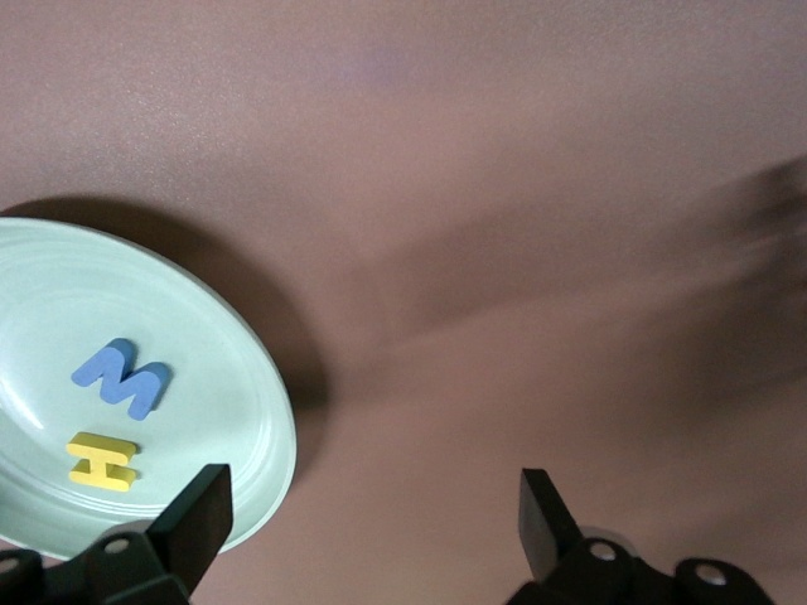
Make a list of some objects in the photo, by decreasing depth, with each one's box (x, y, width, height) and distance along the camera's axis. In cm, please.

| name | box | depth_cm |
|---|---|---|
| yellow letter H | [66, 432, 71, 60] | 25.5 |
| blue letter M | [72, 338, 98, 83] | 22.8 |
| light green plate | [0, 218, 296, 340] | 22.0 |

